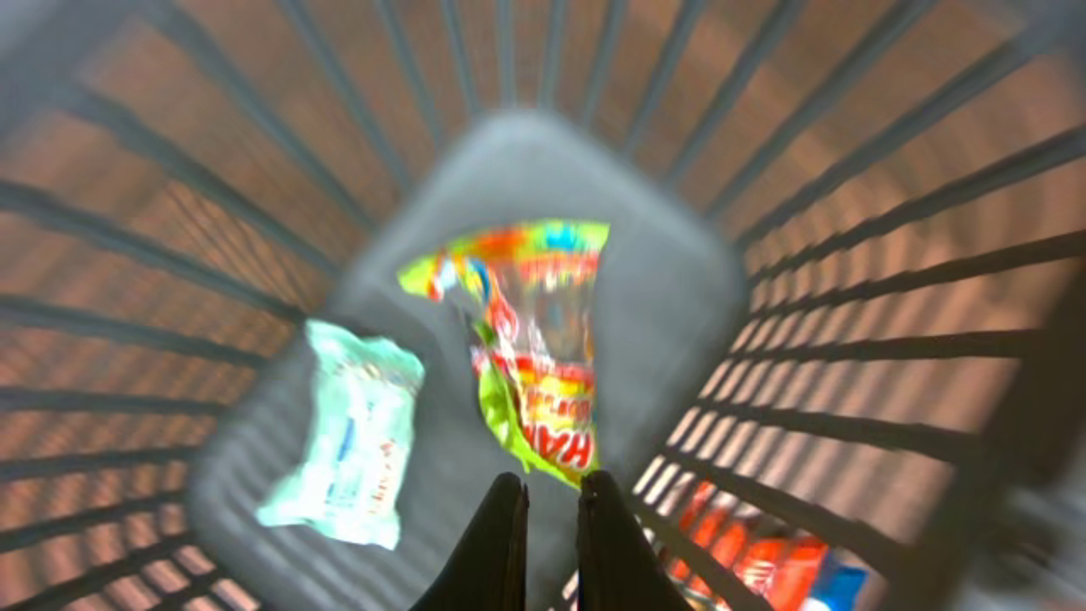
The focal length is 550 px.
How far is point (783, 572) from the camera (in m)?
0.32
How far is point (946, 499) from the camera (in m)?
0.14
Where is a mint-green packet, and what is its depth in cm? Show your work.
Location: (336, 493)
Edge pixels: (325, 535), (365, 339)
Span in pixels = √((365 - 325)² + (535 - 339)²) = 200 px
Physical span ≈ 11.2 cm
Distance from the camera = focal length · physical span / span in pixels = 550 · 11.2 / 200 = 30.8 cm
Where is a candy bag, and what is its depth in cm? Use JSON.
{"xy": [515, 272], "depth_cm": 31.7}
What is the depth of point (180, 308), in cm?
24.6
